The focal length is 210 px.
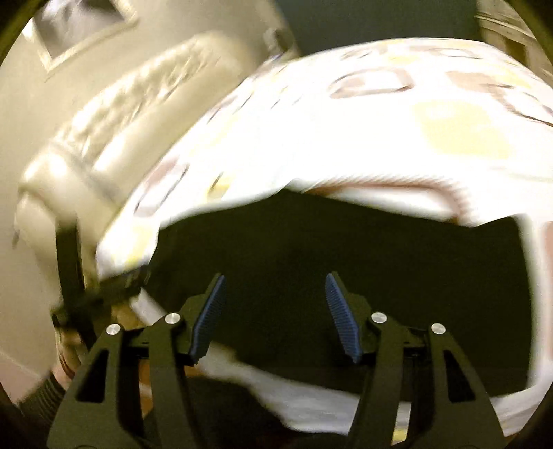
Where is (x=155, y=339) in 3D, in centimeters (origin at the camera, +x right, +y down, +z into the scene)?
(-4.5, 4.4, 6.2)

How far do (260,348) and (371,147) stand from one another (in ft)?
1.124

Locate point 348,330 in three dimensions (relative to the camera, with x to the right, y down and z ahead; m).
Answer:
(0.030, 0.045, 0.078)

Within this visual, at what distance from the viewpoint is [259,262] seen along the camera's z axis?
10.63 inches

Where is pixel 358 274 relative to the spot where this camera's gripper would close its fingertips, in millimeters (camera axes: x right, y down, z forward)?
(85, 17, 78)

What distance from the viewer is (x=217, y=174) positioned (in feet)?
1.706

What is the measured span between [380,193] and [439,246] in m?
0.111

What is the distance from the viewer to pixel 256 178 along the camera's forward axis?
417 mm

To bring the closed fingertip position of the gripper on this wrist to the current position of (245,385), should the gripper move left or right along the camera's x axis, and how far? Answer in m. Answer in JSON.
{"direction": "left", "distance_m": 0.035}

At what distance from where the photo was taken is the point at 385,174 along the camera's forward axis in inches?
10.91

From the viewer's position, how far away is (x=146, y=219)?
1.907ft

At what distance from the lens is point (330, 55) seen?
0.982m

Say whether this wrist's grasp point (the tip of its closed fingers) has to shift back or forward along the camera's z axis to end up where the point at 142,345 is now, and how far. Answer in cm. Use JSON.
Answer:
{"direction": "back", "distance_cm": 7.0}

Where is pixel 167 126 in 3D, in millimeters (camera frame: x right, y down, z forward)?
(-593, -519, 967)

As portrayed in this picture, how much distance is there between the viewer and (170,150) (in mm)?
955

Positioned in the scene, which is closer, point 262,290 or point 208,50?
point 262,290

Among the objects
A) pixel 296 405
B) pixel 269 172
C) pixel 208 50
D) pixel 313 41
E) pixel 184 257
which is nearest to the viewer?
pixel 296 405

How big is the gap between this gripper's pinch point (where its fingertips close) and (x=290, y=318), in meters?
0.104

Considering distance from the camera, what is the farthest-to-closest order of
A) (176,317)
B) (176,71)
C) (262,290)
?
(176,71)
(262,290)
(176,317)

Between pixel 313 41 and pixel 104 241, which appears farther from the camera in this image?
pixel 313 41

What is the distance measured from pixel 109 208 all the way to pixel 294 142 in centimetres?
83.1

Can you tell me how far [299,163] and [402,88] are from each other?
14.94 inches

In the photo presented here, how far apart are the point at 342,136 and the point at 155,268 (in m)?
0.460

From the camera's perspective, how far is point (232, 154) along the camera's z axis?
0.553 metres

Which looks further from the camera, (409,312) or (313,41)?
(313,41)

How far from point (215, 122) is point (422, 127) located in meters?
0.878

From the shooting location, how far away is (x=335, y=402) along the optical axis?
0.459 ft
